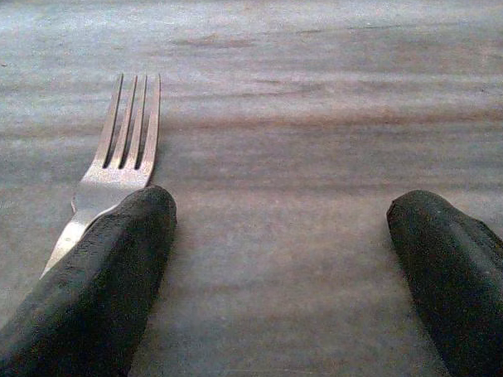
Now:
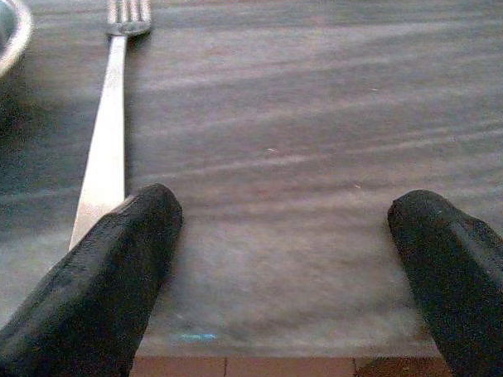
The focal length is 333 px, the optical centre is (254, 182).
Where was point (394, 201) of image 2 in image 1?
on the gripper
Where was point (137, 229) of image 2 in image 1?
on the gripper
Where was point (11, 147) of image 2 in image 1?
out of view
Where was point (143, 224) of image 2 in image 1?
on the gripper
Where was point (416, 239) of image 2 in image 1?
on the gripper
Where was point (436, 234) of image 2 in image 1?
on the gripper
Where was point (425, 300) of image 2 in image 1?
on the gripper
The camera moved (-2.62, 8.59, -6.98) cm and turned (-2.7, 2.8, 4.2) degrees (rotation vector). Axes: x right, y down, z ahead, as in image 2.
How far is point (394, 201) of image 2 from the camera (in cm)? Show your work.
Match in image 1: it moves with the camera, so can't triangulate
Depth: about 10.1 cm
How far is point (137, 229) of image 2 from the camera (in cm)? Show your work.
Match in image 1: it moves with the camera, so can't triangulate
Depth: about 7.4 cm
